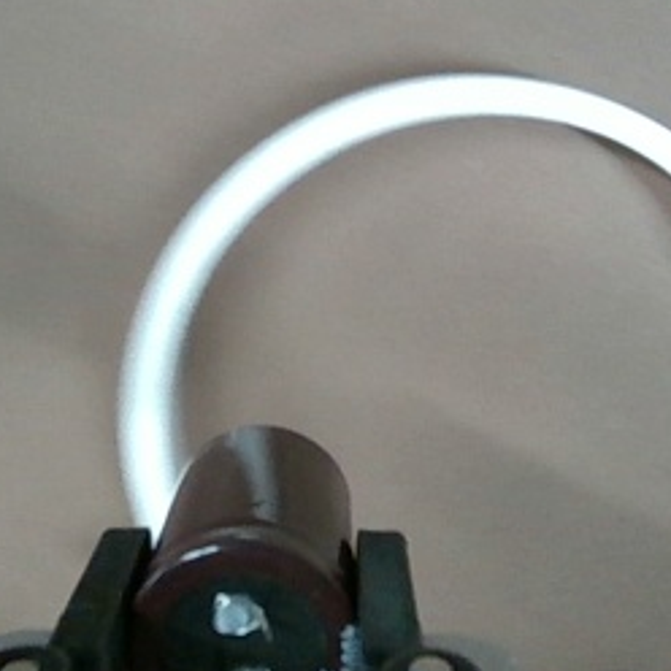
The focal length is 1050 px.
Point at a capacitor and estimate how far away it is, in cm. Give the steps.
Location: (242, 593)
Endpoints: (134, 600), (355, 582)
Apparent size = √((355 − 134)² + (600 − 582)²) = 222 px
Actual size ≈ 2.9 cm
Distance = focal length × actual size ÷ apparent size = 1050 × 2.9 ÷ 222 = 13.7 cm
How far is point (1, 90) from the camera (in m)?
0.253
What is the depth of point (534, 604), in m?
0.271
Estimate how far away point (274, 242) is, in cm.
25.6
